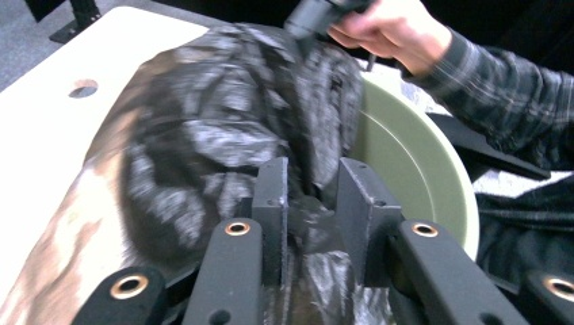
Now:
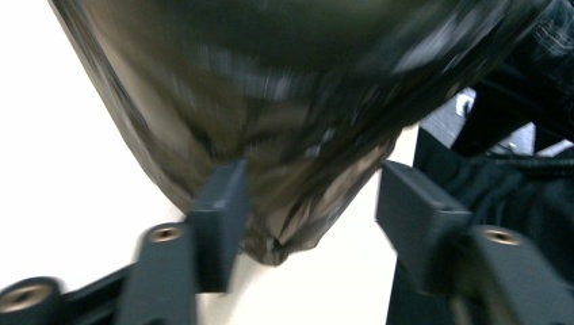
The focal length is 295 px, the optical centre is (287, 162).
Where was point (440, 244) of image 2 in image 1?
on the gripper
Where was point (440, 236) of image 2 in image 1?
on the gripper
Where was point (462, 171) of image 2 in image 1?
hidden
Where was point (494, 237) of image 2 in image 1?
on the gripper
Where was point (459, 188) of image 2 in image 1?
hidden
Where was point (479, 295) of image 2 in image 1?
on the gripper
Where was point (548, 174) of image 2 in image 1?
[519, 224]
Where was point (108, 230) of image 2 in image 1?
out of view
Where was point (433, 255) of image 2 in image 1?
on the gripper
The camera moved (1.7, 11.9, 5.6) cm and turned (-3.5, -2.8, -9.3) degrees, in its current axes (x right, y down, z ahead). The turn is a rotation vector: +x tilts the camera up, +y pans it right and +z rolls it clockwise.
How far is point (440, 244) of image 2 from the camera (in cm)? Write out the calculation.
In image 1: it moves with the camera, so can't triangulate
Depth ≈ 7.4 cm
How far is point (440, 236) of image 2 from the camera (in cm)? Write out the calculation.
In image 1: it moves with the camera, so can't triangulate
Depth ≈ 7.3 cm
